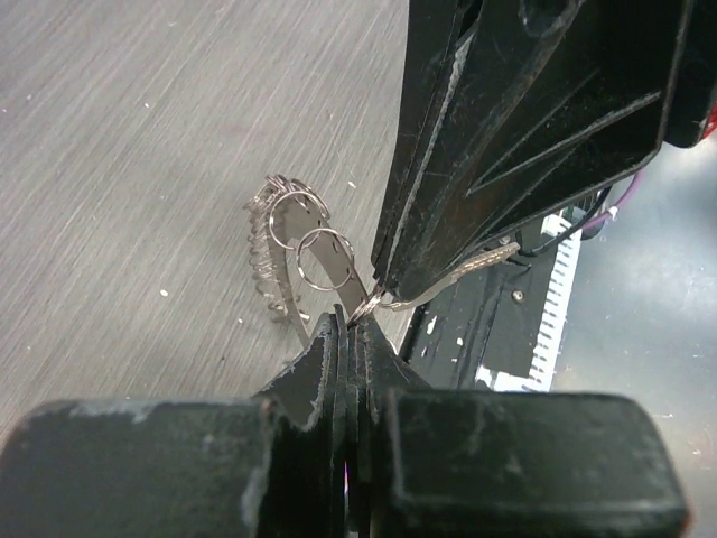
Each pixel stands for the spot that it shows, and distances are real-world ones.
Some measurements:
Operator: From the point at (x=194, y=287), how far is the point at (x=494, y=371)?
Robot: approx 10.2 inches
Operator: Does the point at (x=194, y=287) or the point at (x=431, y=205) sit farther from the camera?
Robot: The point at (x=194, y=287), it's more distant.
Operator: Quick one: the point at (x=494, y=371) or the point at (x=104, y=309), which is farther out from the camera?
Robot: The point at (x=494, y=371) lies farther out.
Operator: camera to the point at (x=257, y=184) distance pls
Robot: Roughly 15.1 inches.
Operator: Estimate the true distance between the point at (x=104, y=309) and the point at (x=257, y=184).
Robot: My estimate is 6.2 inches.
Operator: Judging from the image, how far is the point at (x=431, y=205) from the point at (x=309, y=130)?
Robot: Looks like 13.2 inches.
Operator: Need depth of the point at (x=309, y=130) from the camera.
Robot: It's about 16.2 inches away.
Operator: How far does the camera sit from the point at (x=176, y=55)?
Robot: About 16.0 inches.
